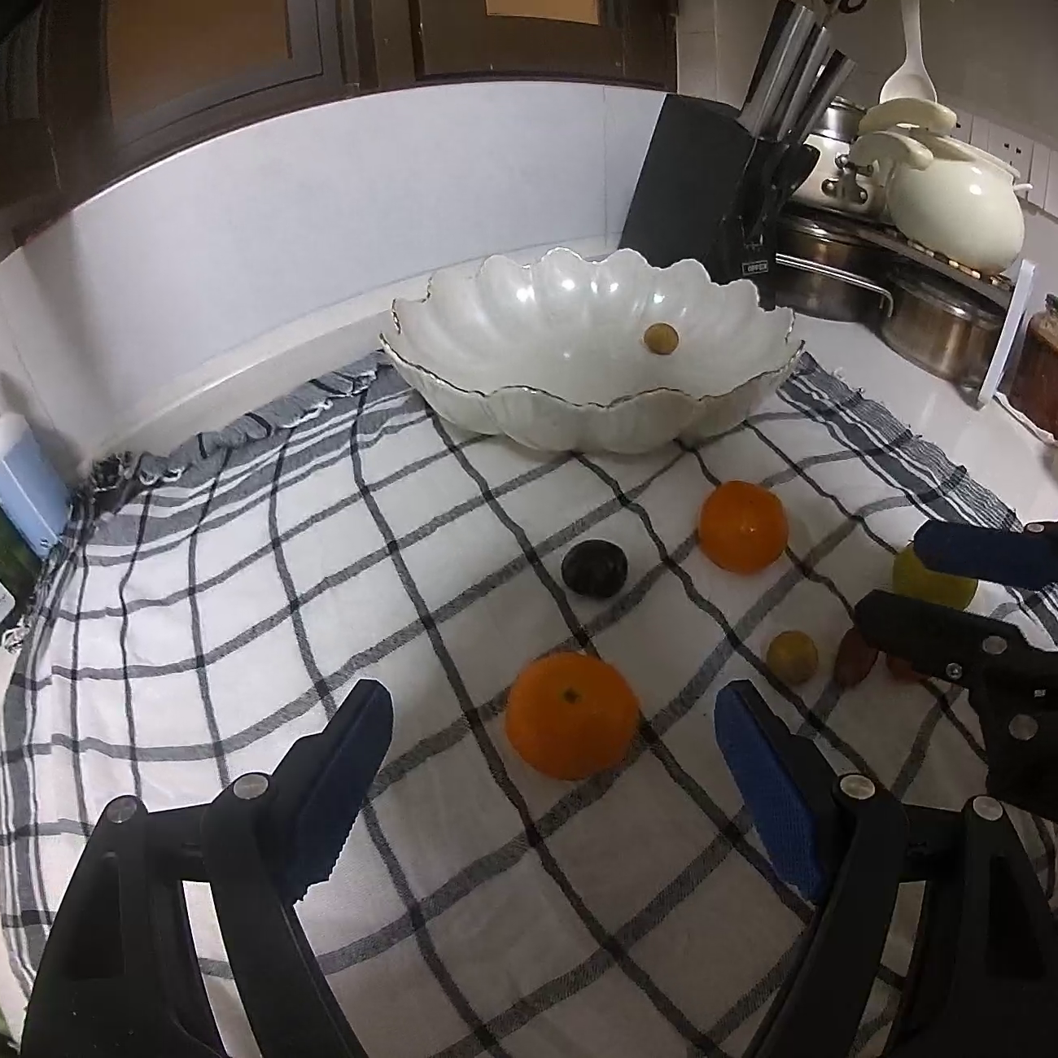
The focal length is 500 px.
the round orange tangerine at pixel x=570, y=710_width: 4.5 centimetres
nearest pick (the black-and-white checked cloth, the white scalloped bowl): the black-and-white checked cloth
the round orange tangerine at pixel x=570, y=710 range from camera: 15.7 centimetres
